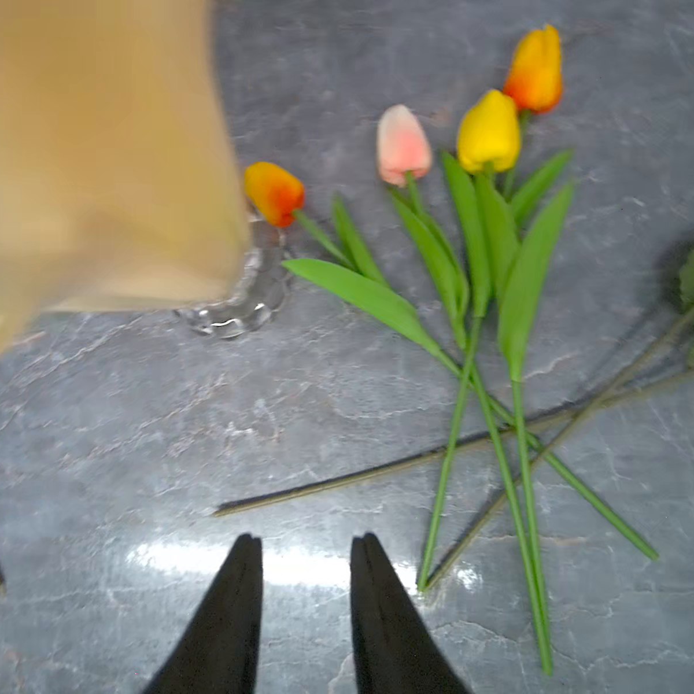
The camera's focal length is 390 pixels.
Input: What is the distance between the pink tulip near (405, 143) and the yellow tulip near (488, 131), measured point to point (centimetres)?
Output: 4.9 cm
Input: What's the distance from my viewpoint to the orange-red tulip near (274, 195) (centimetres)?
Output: 25.3 cm
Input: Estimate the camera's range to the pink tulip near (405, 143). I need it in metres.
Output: 0.247 m
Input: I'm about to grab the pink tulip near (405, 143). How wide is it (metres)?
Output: 0.033 m
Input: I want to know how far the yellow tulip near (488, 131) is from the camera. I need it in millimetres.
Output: 236 mm
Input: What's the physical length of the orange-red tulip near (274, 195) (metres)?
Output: 0.043 m
